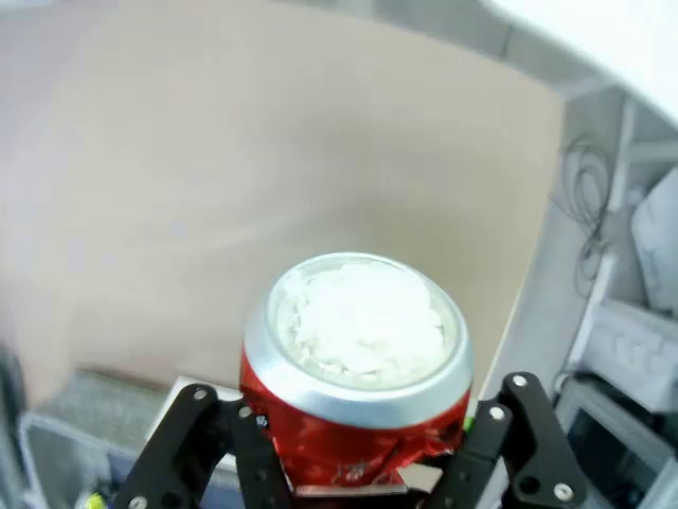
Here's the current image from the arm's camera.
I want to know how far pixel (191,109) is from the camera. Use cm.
25.3
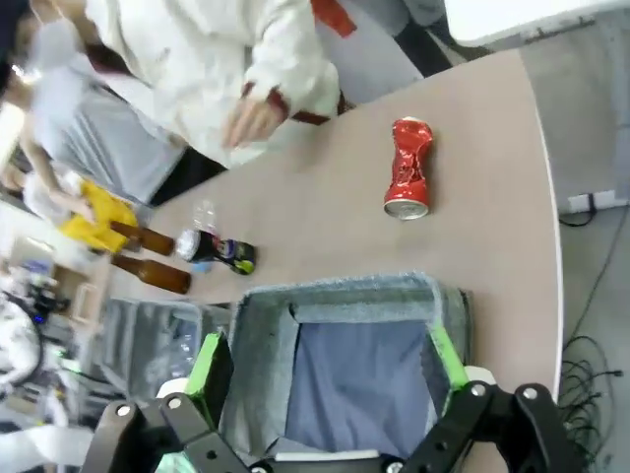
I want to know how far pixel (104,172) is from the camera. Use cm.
103.6
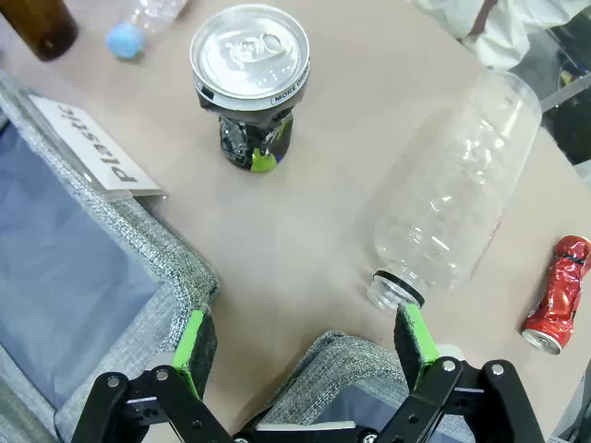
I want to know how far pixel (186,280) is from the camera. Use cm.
15.1
